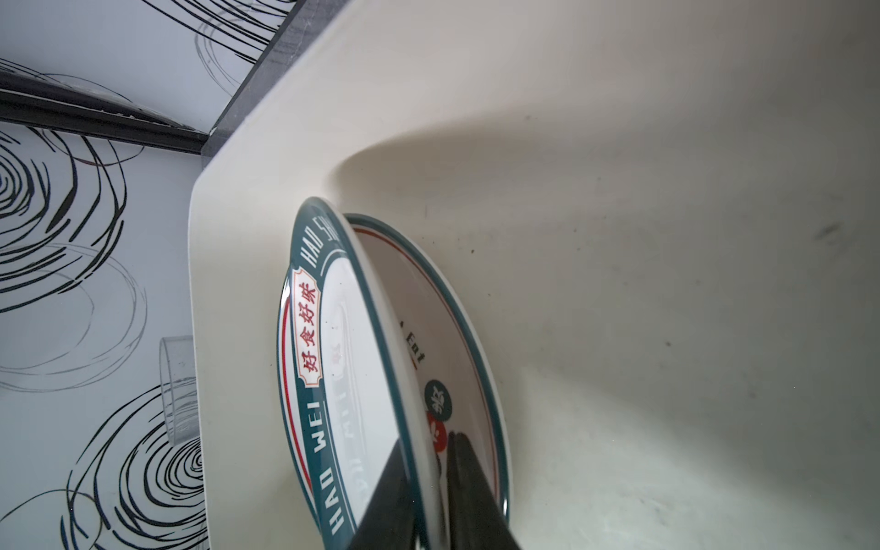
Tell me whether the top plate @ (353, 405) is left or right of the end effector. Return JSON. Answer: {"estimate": "left"}
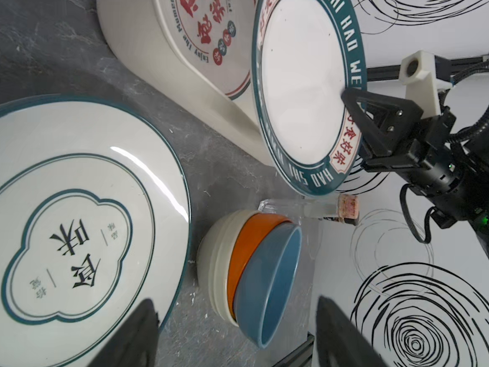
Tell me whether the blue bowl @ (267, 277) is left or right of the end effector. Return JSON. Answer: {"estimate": "right"}
